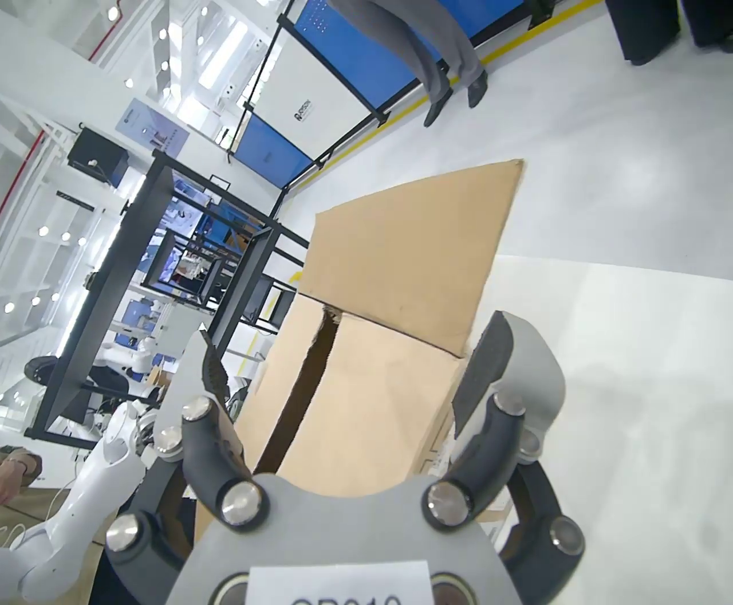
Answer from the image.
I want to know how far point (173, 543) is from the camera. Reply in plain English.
That's 62 millimetres.
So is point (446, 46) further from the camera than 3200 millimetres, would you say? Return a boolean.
False
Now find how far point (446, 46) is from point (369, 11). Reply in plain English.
Best guess: 446 millimetres.
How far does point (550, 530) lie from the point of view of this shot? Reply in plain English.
Estimated at 60 millimetres.
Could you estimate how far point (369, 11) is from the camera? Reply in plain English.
1312 millimetres.
